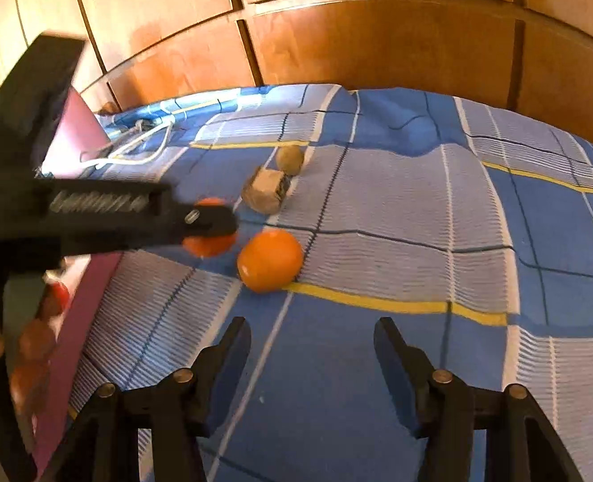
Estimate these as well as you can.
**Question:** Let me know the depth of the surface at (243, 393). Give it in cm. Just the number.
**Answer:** 12.6

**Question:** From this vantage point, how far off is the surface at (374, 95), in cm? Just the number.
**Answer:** 30.0

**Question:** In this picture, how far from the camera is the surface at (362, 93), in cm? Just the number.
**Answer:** 31.3

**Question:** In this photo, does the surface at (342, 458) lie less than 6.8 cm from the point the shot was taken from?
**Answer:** No

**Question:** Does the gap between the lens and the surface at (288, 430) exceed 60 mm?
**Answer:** Yes

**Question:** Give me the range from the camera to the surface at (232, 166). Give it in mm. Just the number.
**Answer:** 274

